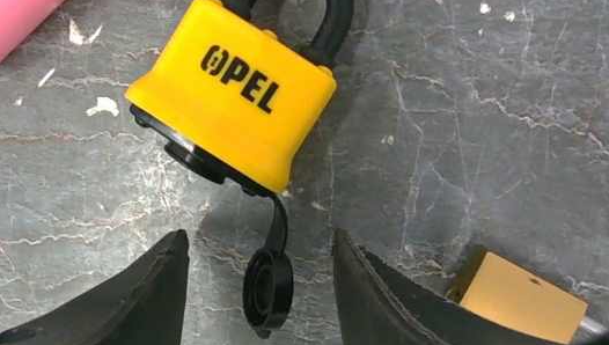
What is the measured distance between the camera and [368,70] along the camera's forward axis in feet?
0.490

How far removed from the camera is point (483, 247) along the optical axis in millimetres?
150

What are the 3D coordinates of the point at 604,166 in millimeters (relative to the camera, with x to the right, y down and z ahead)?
(84, -2, 146)

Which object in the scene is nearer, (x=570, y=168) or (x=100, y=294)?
(x=100, y=294)

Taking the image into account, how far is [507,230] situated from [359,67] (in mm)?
64

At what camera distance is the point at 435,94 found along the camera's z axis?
148 mm

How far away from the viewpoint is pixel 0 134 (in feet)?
0.529

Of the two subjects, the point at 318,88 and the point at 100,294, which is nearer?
the point at 100,294

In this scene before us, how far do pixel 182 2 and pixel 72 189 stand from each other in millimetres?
71

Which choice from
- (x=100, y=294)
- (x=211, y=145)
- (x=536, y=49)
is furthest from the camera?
(x=536, y=49)

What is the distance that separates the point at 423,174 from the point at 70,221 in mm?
115

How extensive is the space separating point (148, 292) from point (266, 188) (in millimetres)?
48

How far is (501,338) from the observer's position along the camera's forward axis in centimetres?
7.3

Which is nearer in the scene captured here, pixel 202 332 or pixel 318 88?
pixel 318 88

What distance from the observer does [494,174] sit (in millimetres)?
149

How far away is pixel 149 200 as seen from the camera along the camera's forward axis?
6.24 inches

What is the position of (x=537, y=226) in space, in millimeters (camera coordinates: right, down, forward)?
(67, 16, 149)

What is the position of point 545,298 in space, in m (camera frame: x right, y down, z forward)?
(0.065, 0.034, 0.139)

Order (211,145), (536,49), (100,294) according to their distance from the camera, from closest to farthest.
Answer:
(100,294), (211,145), (536,49)

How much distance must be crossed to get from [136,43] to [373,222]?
93mm

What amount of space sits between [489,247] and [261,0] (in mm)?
100

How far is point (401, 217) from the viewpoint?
0.499 feet

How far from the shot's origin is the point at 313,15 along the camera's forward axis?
5.88 inches
